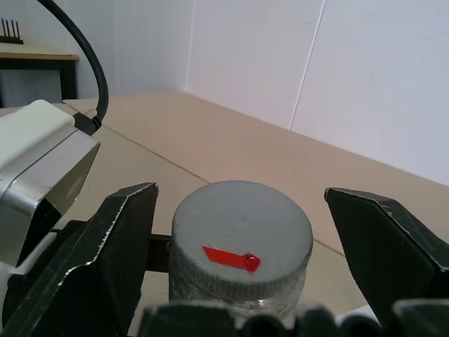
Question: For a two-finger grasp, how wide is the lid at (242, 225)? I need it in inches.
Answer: Approximately 1.6 inches

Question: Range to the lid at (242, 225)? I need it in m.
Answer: Approximately 0.083 metres

